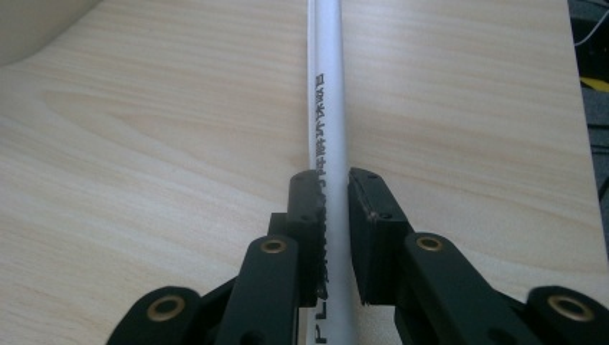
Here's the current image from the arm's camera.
which one closer to camera, pixel <424, 137> or pixel <142, 81>?
Pixel <424, 137>.
Can you see whether pixel <315, 302> or pixel <217, 258> is farther from the camera?
Pixel <217, 258>.
How far are the white tube seen at <326, 86> and pixel <526, 249> from each other, in metres?
About 0.100 m.
ok so the white tube seen at <326, 86> and pixel <309, 236>, which one is further away from the camera in this shot
The white tube seen at <326, 86>.
